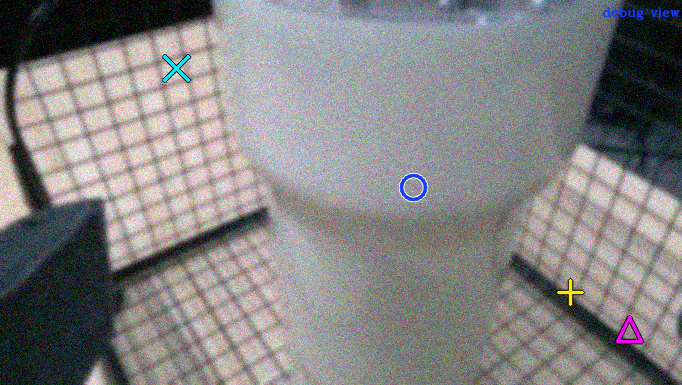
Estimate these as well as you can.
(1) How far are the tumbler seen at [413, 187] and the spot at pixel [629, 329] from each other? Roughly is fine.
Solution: about 0.22 metres
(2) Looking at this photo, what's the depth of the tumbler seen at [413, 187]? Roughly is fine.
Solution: about 0.13 metres
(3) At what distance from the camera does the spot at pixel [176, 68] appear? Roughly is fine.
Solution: about 0.50 metres
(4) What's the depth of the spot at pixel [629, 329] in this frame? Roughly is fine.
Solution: about 0.29 metres
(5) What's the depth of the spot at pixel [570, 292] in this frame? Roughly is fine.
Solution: about 0.31 metres
